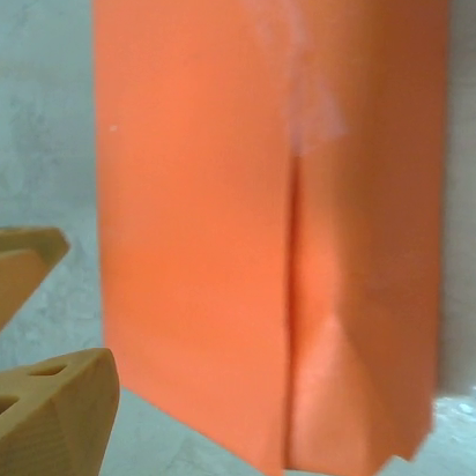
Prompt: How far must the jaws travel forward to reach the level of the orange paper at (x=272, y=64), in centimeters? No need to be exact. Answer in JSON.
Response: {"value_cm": 7}

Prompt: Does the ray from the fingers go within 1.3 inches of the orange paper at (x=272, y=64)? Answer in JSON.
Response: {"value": false}

